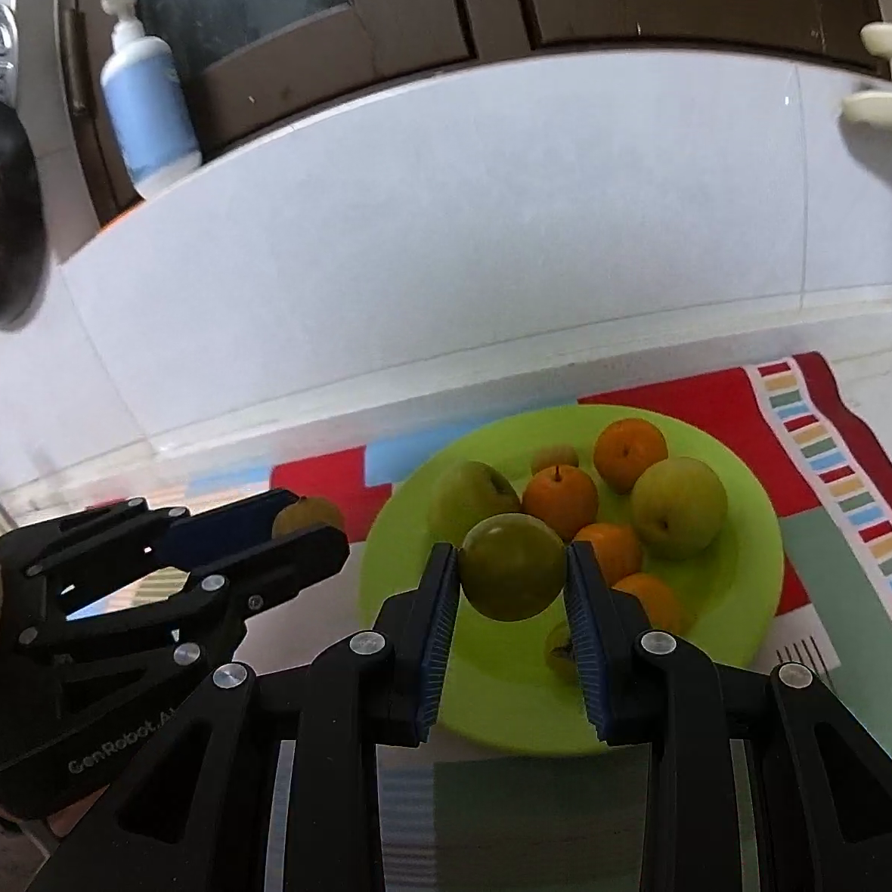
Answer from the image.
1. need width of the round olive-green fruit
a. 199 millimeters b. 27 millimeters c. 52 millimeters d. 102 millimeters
b
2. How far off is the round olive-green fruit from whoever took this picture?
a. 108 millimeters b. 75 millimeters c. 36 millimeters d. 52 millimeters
a
